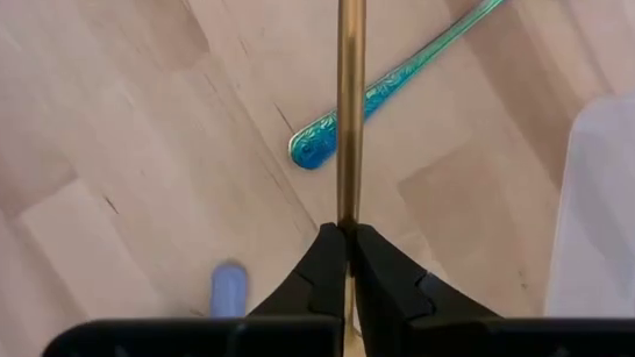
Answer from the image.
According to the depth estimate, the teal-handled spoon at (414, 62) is 18.7 centimeters from the camera.
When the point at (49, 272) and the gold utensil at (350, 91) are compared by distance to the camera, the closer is the gold utensil at (350, 91).
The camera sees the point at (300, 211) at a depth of 19.9 centimeters.
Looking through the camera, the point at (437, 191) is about 19.8 centimeters away.
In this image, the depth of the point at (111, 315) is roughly 20.7 centimeters.
